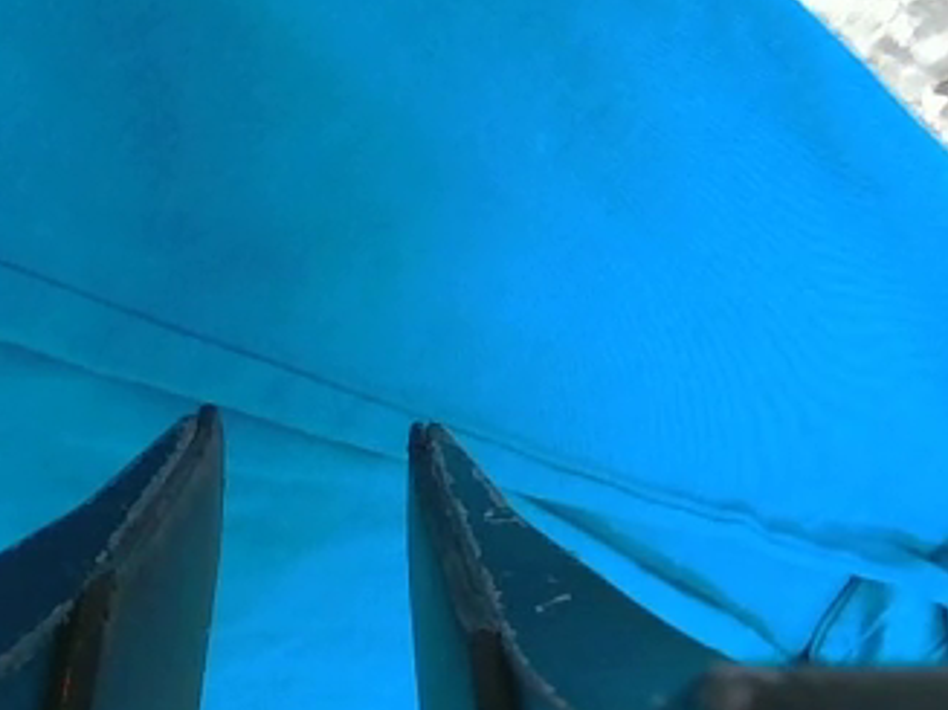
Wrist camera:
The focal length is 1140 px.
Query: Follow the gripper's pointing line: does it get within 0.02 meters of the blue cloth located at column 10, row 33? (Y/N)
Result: N
